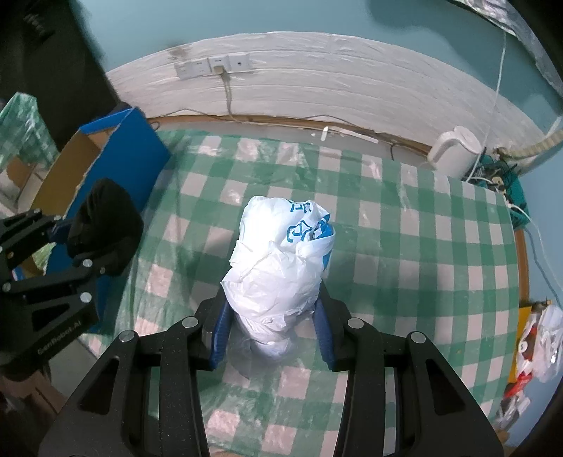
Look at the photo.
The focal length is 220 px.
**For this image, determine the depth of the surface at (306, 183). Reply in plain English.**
That's 27.5 cm.

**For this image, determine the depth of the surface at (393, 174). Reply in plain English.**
That's 25.7 cm.

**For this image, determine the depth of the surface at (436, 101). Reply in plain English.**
That's 49.4 cm.

